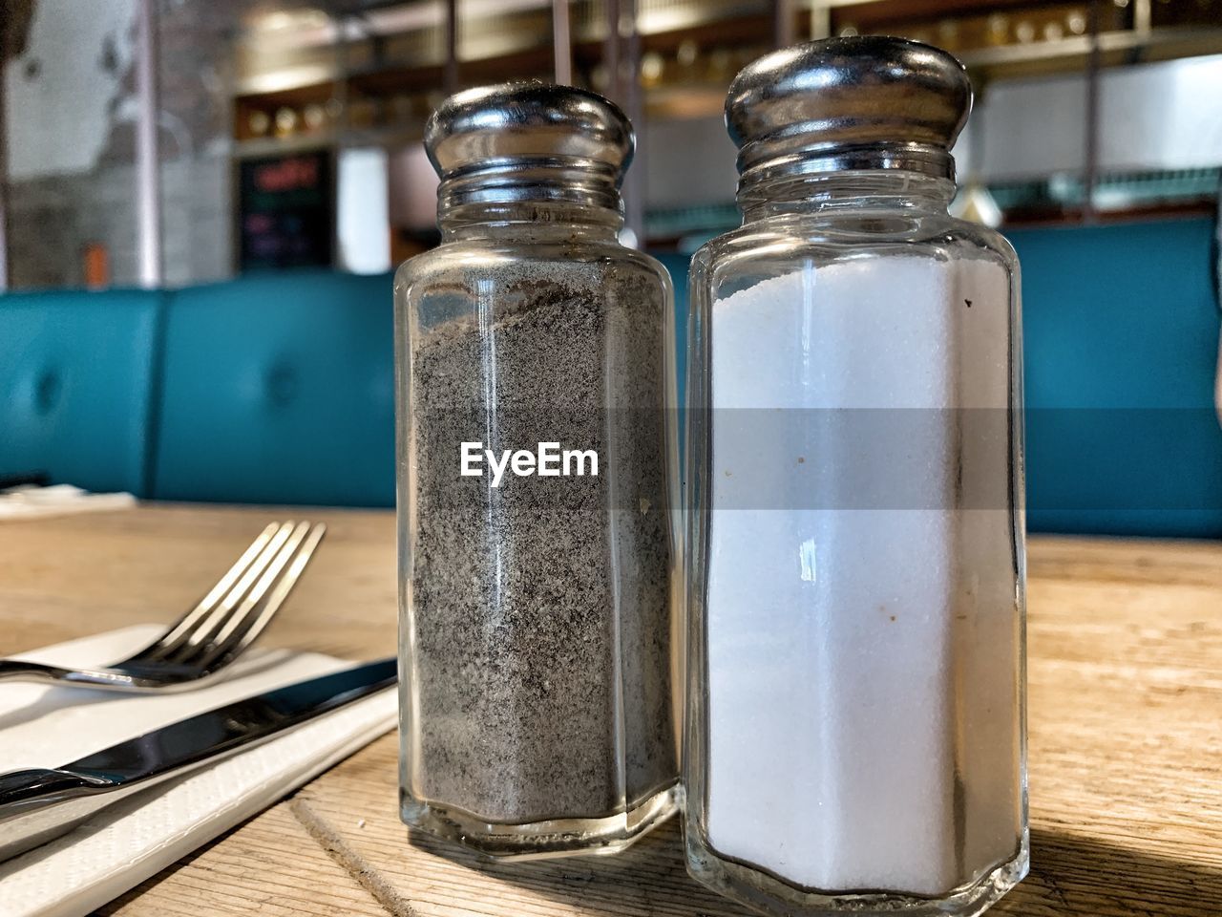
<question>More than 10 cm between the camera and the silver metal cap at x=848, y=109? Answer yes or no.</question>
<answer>yes</answer>
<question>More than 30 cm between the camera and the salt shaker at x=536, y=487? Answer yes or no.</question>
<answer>no</answer>
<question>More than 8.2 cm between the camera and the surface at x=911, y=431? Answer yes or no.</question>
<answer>yes</answer>
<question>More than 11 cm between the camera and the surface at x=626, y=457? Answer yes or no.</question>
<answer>yes</answer>
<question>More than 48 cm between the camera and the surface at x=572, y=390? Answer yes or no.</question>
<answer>no</answer>
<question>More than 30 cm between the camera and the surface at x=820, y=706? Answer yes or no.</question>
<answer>no</answer>
